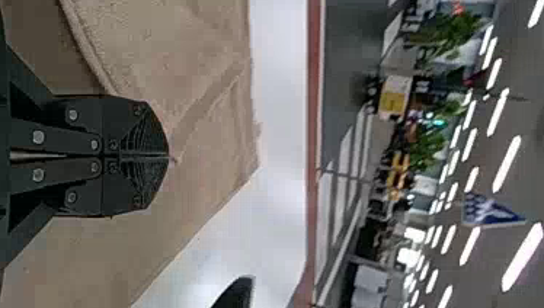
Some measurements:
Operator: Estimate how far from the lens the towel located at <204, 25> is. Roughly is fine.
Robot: It's about 1 ft away.
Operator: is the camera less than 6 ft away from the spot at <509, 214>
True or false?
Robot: false
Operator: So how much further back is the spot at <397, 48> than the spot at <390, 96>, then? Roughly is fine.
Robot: Roughly 7 ft.
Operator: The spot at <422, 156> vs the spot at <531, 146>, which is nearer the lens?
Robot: That would be the spot at <531, 146>.
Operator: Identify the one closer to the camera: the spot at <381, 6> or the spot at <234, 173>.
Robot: The nearer one is the spot at <234, 173>.
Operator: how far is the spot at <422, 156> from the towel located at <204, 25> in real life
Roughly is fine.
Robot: About 35 ft apart.
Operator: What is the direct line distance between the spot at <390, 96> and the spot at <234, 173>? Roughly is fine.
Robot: roughly 18 ft
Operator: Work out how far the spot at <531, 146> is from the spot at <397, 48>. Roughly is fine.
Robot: About 12 ft apart.
